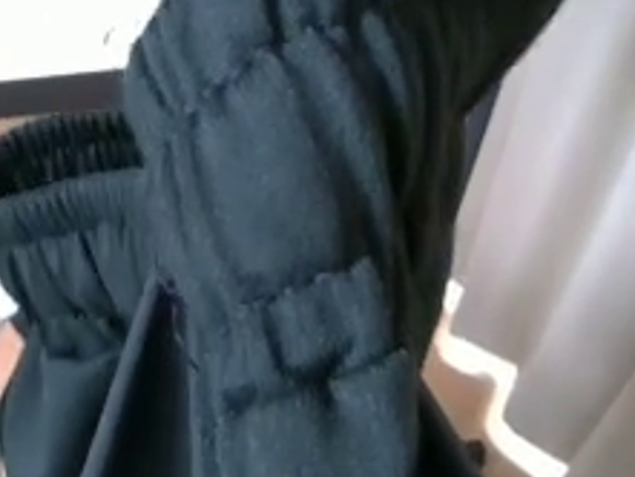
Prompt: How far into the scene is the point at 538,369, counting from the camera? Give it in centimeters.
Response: Around 145.8 centimeters.

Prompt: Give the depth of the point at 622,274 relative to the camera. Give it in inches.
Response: Around 48.8 inches.

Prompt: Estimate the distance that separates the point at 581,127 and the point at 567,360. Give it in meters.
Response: Around 0.341 meters.

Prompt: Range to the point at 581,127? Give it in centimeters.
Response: Around 127.3 centimeters.

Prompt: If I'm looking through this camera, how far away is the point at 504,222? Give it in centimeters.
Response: Around 147.7 centimeters.

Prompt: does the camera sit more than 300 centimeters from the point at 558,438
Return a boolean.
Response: False

